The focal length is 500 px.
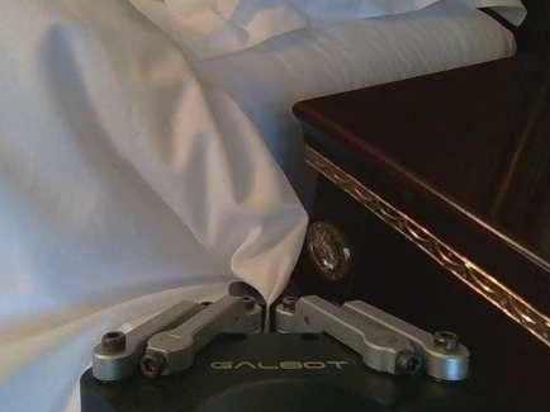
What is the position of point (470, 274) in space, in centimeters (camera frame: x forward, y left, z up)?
(25.6, -9.7, -3.4)

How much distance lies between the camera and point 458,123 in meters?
0.323

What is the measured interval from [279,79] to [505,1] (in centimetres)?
38.7

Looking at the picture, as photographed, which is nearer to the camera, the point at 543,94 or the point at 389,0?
the point at 543,94

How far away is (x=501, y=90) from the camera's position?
0.376 metres

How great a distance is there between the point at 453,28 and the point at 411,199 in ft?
1.292

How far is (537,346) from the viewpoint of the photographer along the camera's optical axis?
0.783 feet

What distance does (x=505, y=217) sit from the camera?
9.72 inches

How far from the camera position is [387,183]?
0.279 meters

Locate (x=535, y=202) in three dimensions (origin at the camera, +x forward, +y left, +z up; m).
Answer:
(0.260, -0.131, 0.002)

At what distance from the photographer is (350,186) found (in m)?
0.307

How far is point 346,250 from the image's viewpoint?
336 millimetres

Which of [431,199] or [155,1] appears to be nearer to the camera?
[431,199]

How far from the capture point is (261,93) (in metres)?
0.421

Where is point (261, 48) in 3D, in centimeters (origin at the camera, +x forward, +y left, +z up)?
(45.1, 1.2, 14.5)

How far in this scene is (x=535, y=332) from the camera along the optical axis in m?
0.237

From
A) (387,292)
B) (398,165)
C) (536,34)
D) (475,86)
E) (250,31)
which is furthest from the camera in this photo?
(536,34)

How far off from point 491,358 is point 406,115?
0.150 m

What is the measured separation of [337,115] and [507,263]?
0.430 ft

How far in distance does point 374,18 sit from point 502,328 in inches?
15.88

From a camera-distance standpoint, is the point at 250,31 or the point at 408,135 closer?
the point at 408,135

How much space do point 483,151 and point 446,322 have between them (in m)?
0.100

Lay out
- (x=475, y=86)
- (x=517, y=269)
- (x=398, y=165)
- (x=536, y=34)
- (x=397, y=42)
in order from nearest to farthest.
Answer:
1. (x=517, y=269)
2. (x=398, y=165)
3. (x=475, y=86)
4. (x=397, y=42)
5. (x=536, y=34)
